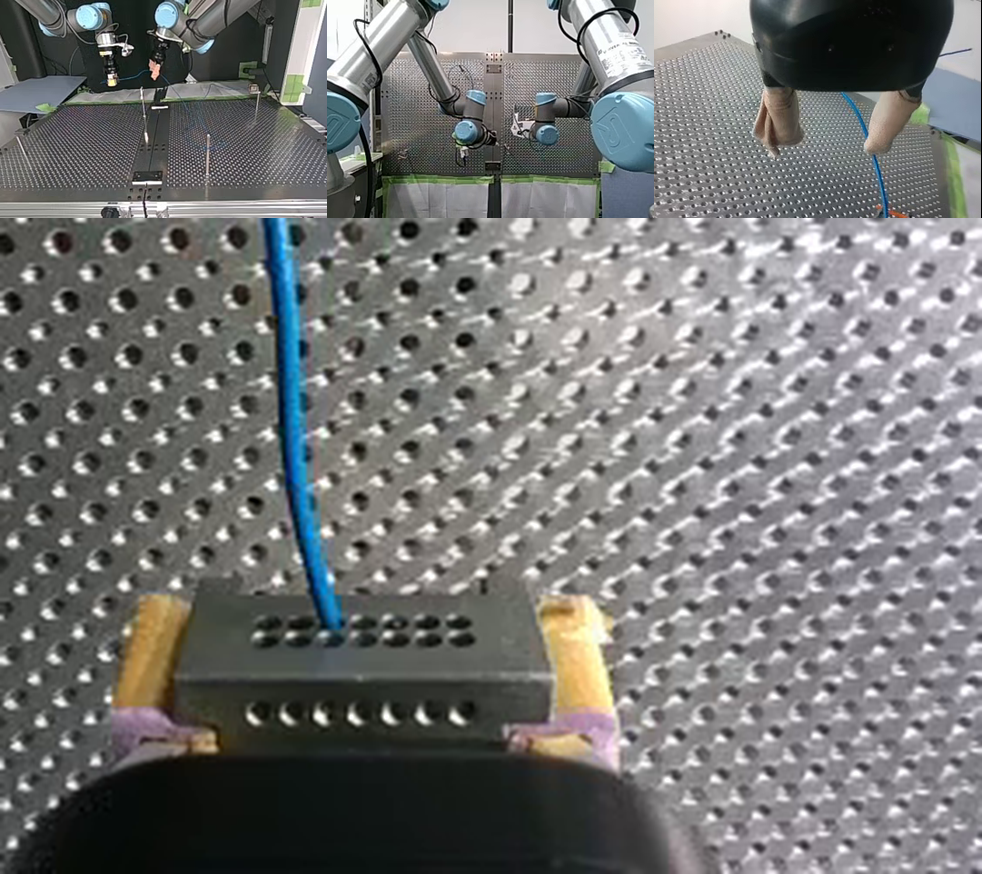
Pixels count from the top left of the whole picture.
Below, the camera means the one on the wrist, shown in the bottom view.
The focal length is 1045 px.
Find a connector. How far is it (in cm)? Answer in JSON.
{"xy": [360, 649], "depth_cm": 11.7}
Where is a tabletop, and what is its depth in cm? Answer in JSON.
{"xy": [792, 386], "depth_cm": 38.6}
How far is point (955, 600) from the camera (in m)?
0.416
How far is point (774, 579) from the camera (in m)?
0.415
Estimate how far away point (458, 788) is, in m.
0.080
